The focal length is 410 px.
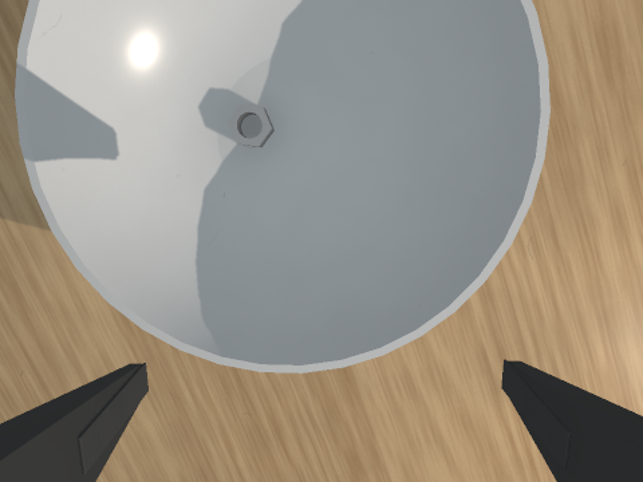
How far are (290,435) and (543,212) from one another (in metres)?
0.16

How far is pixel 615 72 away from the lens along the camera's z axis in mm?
173

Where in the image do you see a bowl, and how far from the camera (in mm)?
[302,213], 182 mm

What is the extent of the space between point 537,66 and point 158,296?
151mm

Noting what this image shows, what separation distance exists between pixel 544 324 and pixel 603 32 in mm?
131

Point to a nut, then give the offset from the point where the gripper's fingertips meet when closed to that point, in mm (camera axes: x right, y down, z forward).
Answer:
(241, 117), offset (-34, -87, 64)

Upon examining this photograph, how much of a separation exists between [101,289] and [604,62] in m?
0.22

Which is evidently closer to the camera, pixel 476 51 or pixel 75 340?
pixel 476 51

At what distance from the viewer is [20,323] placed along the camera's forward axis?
0.20 meters

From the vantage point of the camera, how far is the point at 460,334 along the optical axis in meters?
0.20

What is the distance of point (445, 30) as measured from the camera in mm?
148

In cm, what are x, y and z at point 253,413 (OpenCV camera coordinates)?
(-3.4, 8.7, 20.5)

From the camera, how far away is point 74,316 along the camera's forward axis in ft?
0.65

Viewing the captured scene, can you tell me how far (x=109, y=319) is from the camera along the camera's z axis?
0.647 ft

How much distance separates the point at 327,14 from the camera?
0.16 m

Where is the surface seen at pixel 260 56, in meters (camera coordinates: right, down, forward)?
(-0.025, -0.077, 0.171)

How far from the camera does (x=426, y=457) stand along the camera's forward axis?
8.16 inches
